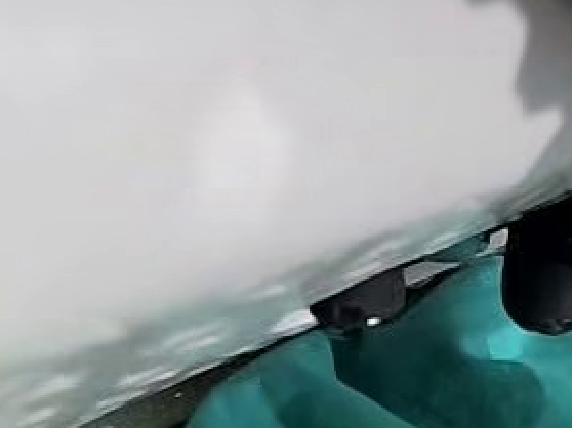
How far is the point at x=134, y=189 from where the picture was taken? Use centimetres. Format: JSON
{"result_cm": 5.2}

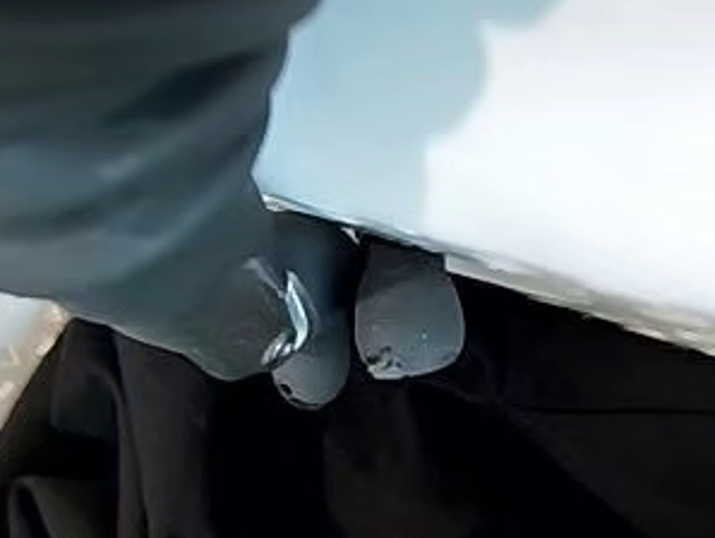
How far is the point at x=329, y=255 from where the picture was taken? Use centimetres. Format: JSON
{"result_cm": 10.1}

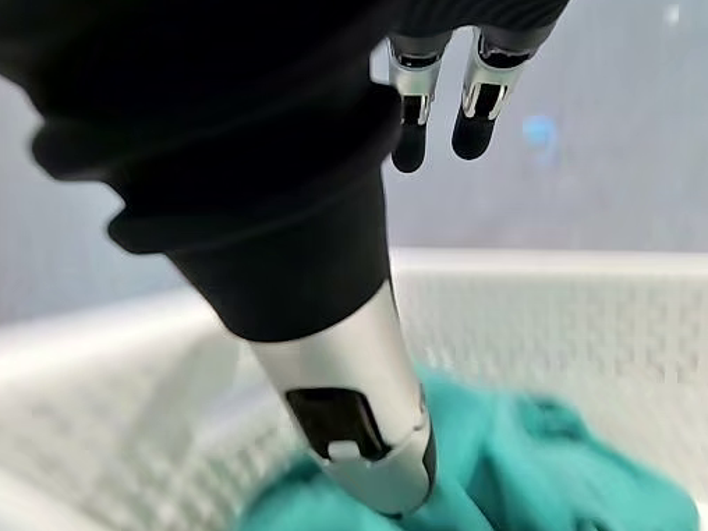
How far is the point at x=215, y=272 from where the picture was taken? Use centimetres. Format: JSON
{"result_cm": 6.8}

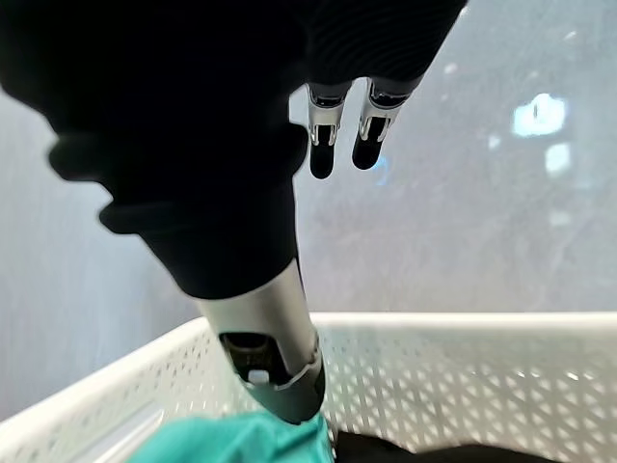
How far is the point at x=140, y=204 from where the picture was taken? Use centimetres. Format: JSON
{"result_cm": 8.3}

